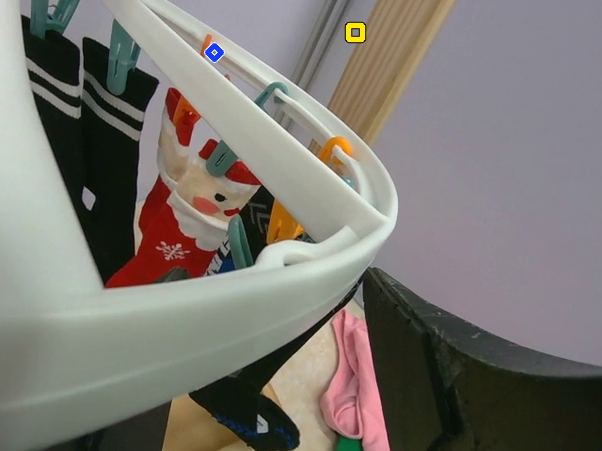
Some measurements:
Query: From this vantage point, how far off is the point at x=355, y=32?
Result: 67.0 cm.
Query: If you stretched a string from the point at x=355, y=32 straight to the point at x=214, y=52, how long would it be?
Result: The distance is about 48.4 cm.
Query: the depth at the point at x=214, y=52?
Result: That's 25.6 cm.
